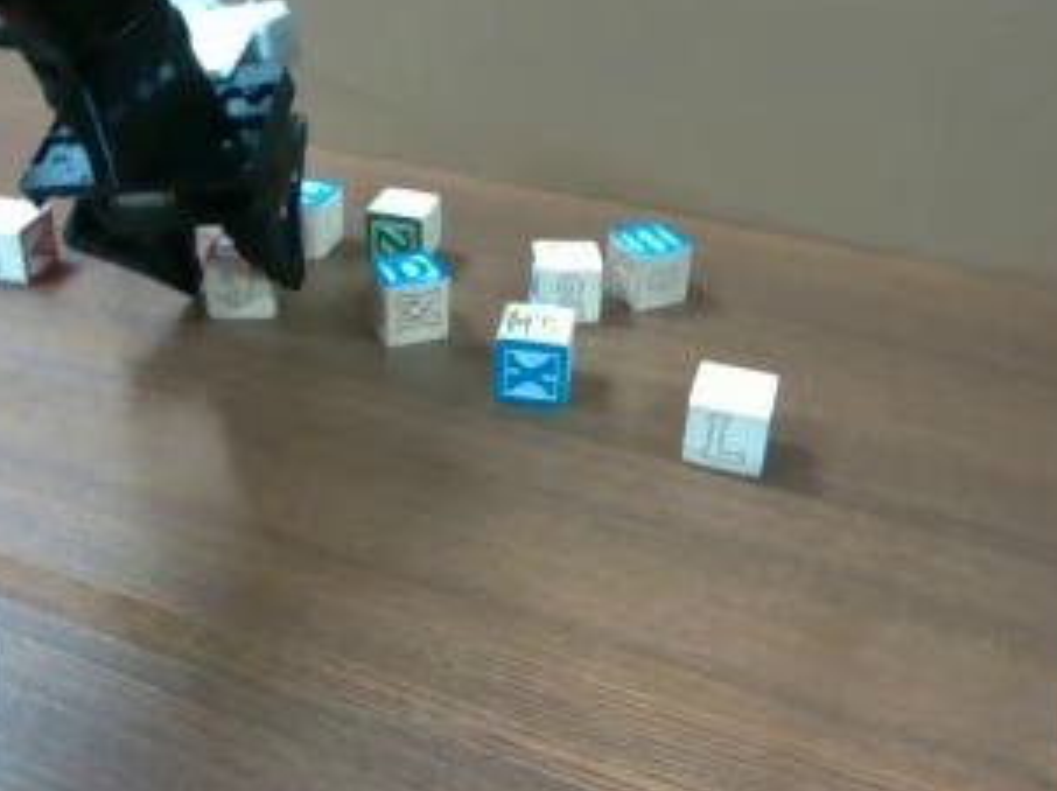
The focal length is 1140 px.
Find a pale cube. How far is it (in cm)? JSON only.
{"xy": [568, 260], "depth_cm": 52.4}
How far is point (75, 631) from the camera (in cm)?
34.0
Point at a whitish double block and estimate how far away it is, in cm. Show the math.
Position in the image: (414, 278)
Edge pixels: (410, 253), (415, 340)
Size in the image = sqrt((415 - 410)^2 + (340 - 253)^2) = 87 px
Physical size: about 3.9 cm
Depth = focal length * physical size / size in the image = 1140 * 3.9 / 87 = 51.1 cm
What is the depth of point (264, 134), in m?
0.439
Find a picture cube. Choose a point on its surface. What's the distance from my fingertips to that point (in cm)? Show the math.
Where the fingertips would meet: at (529, 662), depth: about 9.5 cm
Picture cube: at (733, 393), depth: about 42.9 cm
Ahead = object depth - fingertip depth = 42.9 - 9.5 = 33.4 cm
Right of the fingertips: about 7.6 cm
Down from the fingertips: about 2.1 cm
Straight-line distance = sqrt(ahead^2 + right^2 + down^2) = sqrt(33.4^2 + 7.6^2 + 2.1^2) = 34.3 cm
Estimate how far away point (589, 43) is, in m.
0.628
